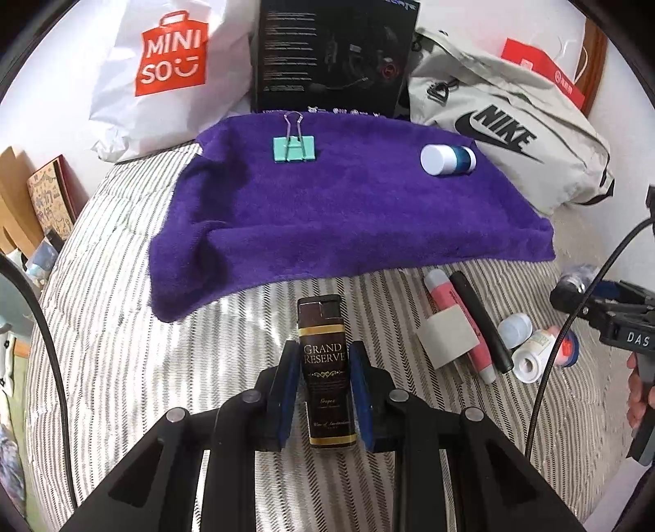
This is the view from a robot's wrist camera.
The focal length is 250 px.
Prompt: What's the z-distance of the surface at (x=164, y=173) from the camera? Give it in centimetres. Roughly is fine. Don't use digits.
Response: Twenty-three centimetres.

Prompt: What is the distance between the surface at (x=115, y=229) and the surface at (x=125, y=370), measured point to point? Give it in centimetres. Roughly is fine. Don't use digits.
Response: Fourteen centimetres.

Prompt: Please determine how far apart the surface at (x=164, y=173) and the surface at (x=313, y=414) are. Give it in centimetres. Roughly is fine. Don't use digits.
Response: Twenty-nine centimetres.

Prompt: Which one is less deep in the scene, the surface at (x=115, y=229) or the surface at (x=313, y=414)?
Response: The surface at (x=313, y=414).

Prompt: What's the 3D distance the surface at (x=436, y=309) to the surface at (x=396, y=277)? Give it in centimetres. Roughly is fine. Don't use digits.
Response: Four centimetres.

